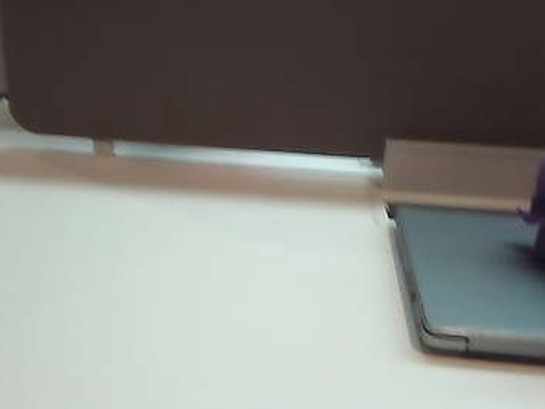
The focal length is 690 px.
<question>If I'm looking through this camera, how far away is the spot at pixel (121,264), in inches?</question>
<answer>21.5 inches</answer>
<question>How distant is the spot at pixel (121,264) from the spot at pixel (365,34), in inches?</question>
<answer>13.9 inches</answer>
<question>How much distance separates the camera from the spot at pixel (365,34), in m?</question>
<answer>0.724 metres</answer>
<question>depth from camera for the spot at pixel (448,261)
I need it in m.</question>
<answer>0.542 metres</answer>
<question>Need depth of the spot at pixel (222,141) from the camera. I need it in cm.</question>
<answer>77.9 centimetres</answer>
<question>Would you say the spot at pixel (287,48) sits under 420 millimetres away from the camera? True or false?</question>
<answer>False</answer>
